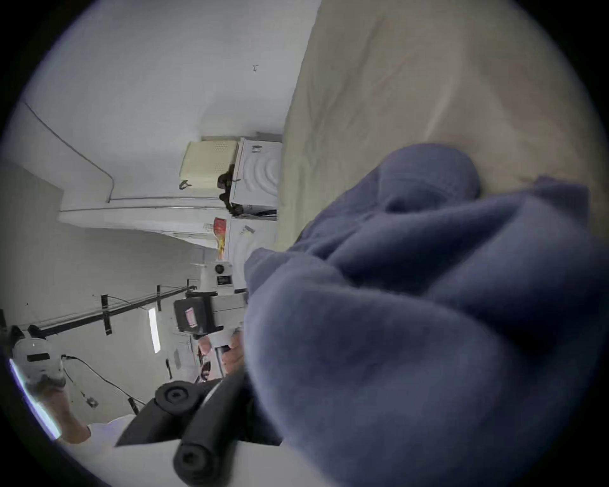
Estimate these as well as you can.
Operator: What's the as-the-crow-flies distance from point <218, 183> to point <242, 176> (centimetres)?
Robot: Approximately 20.6 centimeters
Operator: Which one's further back, point <373, 95> or point <345, 99>?
Robot: Point <345, 99>
Operator: Say how far point <234, 222> is from point <169, 218>. Answer in centimetres.
Robot: Approximately 141.7 centimeters
Operator: What's the distance between point <373, 95> and point <345, 99> (centimetres)?
Robot: Approximately 5.1 centimeters
Operator: What's the distance to point <199, 178> from the camera position (centimetres)?
Robot: Approximately 124.7 centimeters
Operator: Give me the depth of point <234, 222>. Answer in centimetres.
Robot: Approximately 114.1 centimeters
Operator: Which has the larger depth value, point <169, 218> or point <242, 176>?
Robot: Point <169, 218>
Operator: What's the range from the camera to point <218, 183> (centimetres)?
Robot: Approximately 120.2 centimeters
